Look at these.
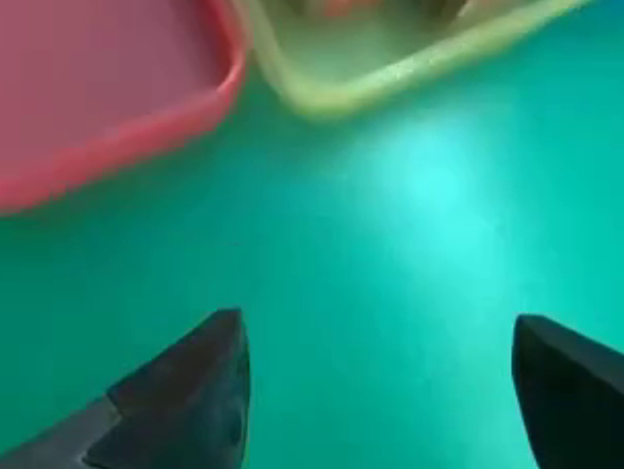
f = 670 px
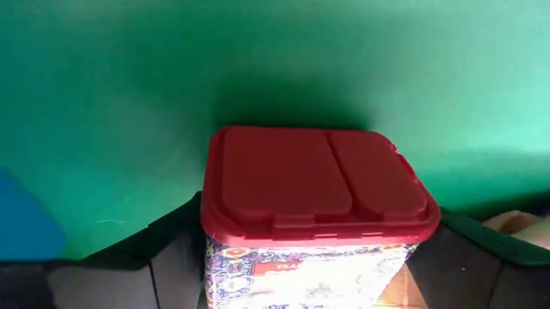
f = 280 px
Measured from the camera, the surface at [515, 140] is 11.8 centimetres away.
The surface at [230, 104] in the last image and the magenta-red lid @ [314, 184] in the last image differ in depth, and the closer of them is the magenta-red lid @ [314, 184] in the last image.
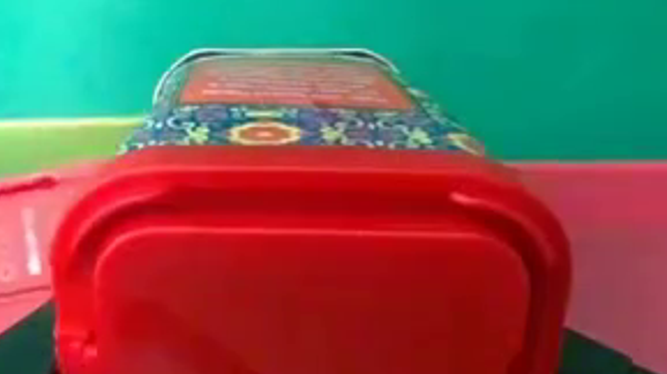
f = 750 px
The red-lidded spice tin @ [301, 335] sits 6.7 centimetres from the camera.
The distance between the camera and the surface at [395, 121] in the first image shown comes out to 27.1 centimetres.
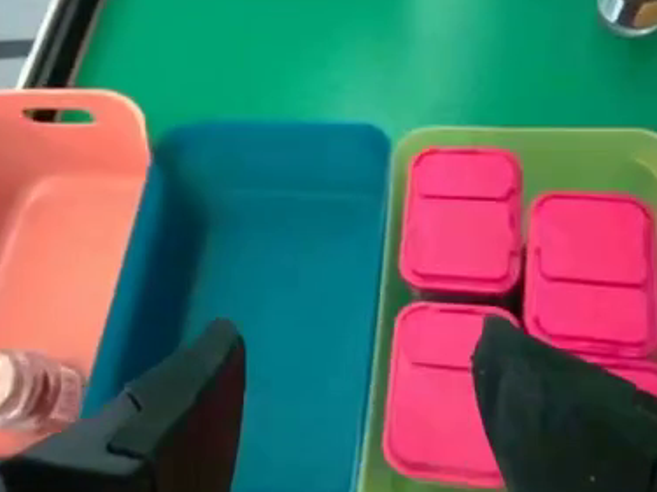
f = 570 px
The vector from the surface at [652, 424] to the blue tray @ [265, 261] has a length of 28.2 centimetres.
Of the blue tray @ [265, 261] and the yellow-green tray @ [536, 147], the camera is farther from the blue tray.
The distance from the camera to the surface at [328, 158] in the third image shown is 6.9 centimetres.
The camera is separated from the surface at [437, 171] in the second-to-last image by 6.6 centimetres.
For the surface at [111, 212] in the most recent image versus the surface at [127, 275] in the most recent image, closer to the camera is the surface at [127, 275] in the most recent image.
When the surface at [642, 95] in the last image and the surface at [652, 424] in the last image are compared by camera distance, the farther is the surface at [642, 95] in the last image.
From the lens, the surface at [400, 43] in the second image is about 8.9 centimetres away.
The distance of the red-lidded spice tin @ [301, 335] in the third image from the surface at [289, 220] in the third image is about 1.0 centimetres.
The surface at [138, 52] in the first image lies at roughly 27.3 centimetres from the camera.
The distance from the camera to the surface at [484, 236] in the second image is 6.8 centimetres.
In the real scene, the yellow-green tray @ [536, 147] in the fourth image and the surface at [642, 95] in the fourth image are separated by 11.7 centimetres, point to point.
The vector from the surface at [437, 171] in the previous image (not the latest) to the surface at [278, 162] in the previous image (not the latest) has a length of 1.4 centimetres.
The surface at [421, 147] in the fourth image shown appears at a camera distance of 27.5 centimetres.
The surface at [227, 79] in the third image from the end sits 9.4 centimetres from the camera.
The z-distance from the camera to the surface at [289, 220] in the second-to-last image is 6.5 centimetres.
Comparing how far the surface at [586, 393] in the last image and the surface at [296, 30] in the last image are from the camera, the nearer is the surface at [586, 393] in the last image.
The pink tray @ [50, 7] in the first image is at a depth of 27.4 centimetres.
